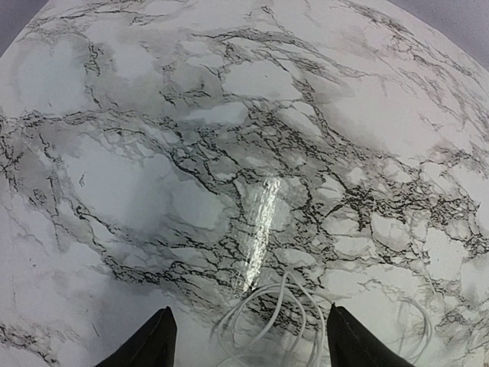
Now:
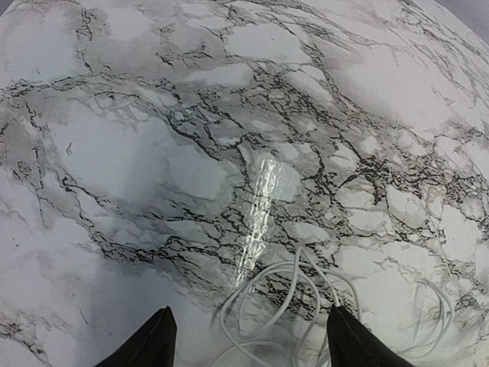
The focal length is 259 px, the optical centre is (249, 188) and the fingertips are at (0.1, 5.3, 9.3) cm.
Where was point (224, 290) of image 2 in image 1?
[221, 308]
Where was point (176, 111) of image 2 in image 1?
[178, 148]
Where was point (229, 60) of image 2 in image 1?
[226, 99]
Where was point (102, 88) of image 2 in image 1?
[110, 124]
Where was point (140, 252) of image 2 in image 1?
[147, 275]
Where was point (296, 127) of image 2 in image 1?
[287, 162]
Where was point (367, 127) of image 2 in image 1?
[354, 158]
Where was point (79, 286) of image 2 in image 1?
[92, 303]
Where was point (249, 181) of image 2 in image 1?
[243, 213]
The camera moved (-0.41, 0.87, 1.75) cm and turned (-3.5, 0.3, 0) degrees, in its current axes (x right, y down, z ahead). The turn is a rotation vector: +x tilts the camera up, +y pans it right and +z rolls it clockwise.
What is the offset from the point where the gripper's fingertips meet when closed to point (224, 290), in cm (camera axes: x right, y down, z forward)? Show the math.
Match in image 1: (221, 308)
Lens distortion: too large to triangulate
Depth by eye ≈ 12.2 cm
Right of the camera ≈ -1.3 cm
Down from the camera ≈ 5.1 cm
Offset = (right, down, depth) - fingertips = (-1.3, 5.1, 12.2) - (0.1, 5.3, 9.3) = (-1.4, -0.2, 2.9) cm
Between the fingers? no
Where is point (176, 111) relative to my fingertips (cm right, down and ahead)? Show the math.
Match in image 1: (178, 148)
Lens distortion: too large to triangulate
Depth by eye ≈ 13.7 cm
Right of the camera ≈ -4.1 cm
Down from the camera ≈ -4.3 cm
Offset = (right, down, depth) - fingertips = (-4.1, -4.3, 13.7) - (0.1, 5.3, 9.3) = (-4.2, -9.6, 4.4) cm
Between the fingers? no
